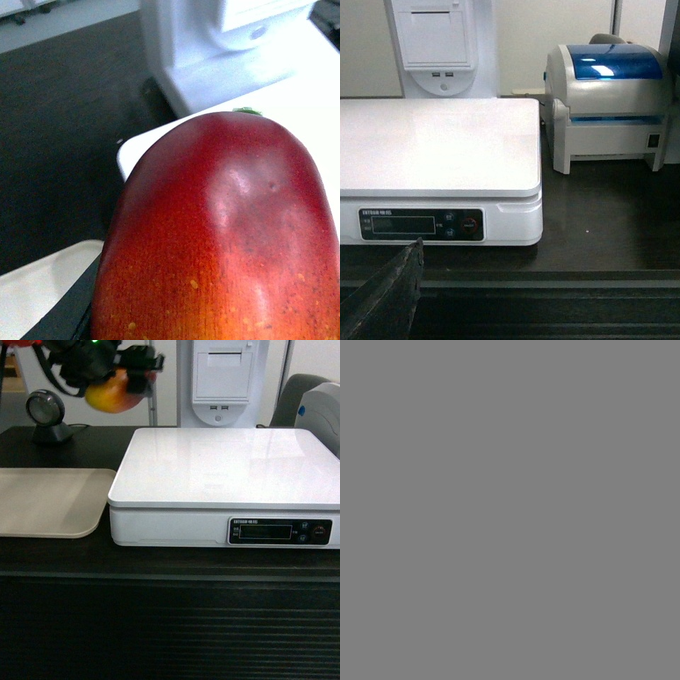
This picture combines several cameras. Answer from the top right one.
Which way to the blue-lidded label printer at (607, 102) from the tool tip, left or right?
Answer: right
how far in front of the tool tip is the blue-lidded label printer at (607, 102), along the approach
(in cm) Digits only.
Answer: 40.7
